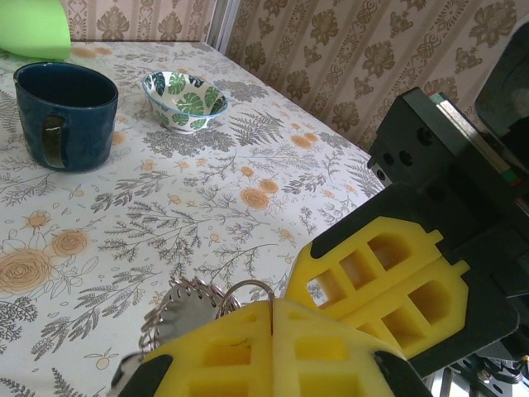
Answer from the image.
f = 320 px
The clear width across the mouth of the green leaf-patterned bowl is 11.4 cm.
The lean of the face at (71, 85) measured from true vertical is 18 degrees.
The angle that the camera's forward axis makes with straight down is 52 degrees.
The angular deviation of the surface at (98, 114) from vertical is 3 degrees.
